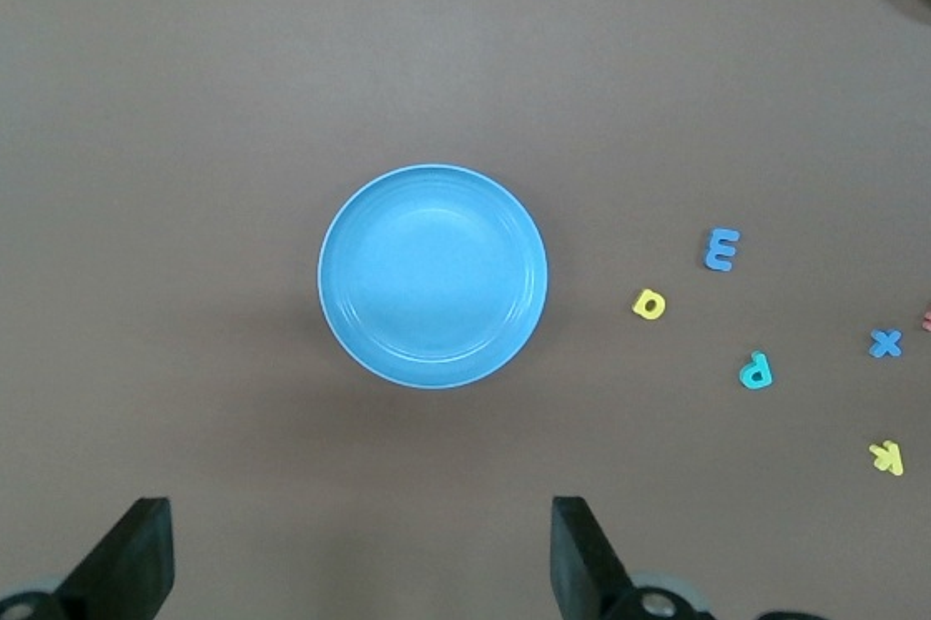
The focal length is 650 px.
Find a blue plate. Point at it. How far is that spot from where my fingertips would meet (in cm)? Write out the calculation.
Where the fingertips would meet: at (363, 511), depth ~ 16.4 cm
Blue plate: at (434, 276), depth ~ 57.5 cm
Forward = object depth - fingertip depth = 57.5 - 16.4 = 41.1 cm
Right of the fingertips ~ 3.7 cm
Down from the fingertips ~ -5.5 cm
Total distance = sqrt(forward**2 + right**2 + down**2) = sqrt(41.1**2 + 3.7**2 + (-5.5)**2) = 41.6 cm
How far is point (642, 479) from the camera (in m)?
0.61
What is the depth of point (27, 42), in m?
0.55
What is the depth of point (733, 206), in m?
0.56
